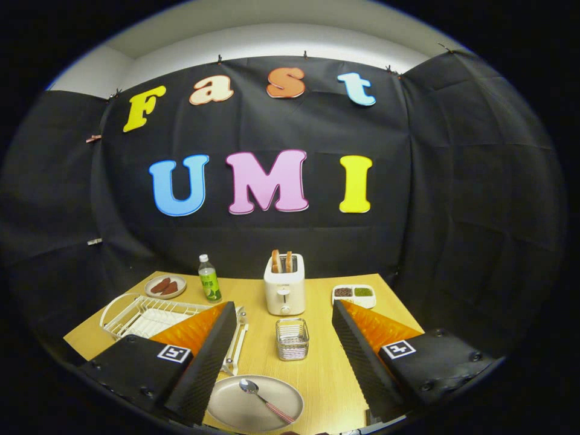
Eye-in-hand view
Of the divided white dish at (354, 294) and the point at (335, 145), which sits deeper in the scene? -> The point at (335, 145)
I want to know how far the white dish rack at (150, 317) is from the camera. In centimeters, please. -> 45.4 centimeters
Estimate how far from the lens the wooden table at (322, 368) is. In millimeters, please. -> 322 millimeters
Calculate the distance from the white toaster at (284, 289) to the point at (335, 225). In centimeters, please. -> 46.6 centimeters
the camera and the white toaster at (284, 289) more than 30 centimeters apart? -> Yes
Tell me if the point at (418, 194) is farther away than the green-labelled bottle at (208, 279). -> Yes
